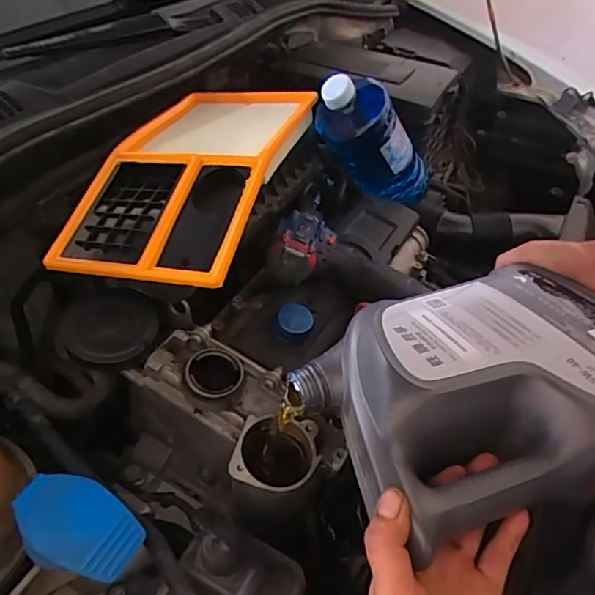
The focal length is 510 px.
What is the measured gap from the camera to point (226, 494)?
0.558 metres

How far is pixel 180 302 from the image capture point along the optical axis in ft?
1.737

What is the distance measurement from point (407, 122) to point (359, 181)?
184mm

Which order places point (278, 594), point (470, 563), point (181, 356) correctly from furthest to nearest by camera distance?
point (181, 356), point (278, 594), point (470, 563)

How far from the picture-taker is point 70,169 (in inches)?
28.39

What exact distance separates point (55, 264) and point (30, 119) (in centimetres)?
18.3

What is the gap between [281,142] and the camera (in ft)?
1.920

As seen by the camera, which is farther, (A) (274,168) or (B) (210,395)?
(A) (274,168)

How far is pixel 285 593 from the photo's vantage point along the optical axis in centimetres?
39.0

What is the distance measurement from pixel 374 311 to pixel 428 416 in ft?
0.370

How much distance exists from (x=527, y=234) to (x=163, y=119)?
1.937 feet

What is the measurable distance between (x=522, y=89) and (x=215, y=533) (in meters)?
1.047

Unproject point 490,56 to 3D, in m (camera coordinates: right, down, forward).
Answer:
(0.428, -0.535, 1.139)

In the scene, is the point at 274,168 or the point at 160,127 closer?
the point at 274,168

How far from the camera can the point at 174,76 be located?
2.288ft

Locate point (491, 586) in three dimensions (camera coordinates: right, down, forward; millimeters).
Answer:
(127, 189, 336)

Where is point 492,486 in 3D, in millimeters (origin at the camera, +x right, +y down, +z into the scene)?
(130, 126, 343)

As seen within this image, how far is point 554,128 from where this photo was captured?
1127 mm

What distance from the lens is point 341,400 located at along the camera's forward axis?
0.422 metres

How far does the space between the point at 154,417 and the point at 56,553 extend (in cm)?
19.3

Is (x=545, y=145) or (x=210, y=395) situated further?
(x=545, y=145)

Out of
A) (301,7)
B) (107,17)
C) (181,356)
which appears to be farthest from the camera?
(301,7)

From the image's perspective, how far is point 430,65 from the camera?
3.383 ft
